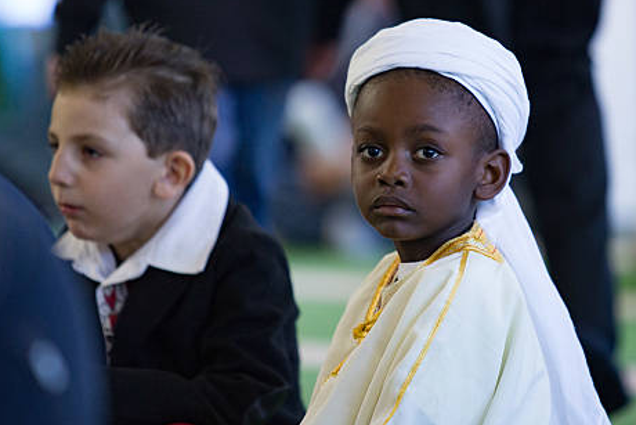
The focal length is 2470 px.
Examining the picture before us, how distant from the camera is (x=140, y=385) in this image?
11.3 ft

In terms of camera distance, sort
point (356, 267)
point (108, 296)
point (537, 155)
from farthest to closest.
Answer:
point (356, 267) → point (537, 155) → point (108, 296)

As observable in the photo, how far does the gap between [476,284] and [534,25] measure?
219cm

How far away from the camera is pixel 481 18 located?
4908 millimetres

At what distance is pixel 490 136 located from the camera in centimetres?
314

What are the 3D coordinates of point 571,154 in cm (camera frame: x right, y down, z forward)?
(52, -12, 505)

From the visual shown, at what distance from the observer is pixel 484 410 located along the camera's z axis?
282 cm

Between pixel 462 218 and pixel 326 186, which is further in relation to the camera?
pixel 326 186

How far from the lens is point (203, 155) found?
385 centimetres

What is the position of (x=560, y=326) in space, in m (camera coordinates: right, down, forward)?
(0.30, 0.14, 3.06)

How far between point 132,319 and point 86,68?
416 millimetres

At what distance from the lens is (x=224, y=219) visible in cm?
374

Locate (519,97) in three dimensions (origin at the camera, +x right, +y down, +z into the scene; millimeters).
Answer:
(258, -147, 3159)

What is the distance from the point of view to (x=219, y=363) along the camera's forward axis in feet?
11.3

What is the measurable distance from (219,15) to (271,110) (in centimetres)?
45

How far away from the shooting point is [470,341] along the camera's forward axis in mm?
2837

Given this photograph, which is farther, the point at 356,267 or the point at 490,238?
the point at 356,267

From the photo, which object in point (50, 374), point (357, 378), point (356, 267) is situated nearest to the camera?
point (50, 374)

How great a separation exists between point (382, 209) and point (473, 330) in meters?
0.29

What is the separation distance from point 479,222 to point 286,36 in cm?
271

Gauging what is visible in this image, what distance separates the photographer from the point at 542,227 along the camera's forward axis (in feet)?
16.9

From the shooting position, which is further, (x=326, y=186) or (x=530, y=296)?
(x=326, y=186)

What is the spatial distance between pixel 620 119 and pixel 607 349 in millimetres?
11652
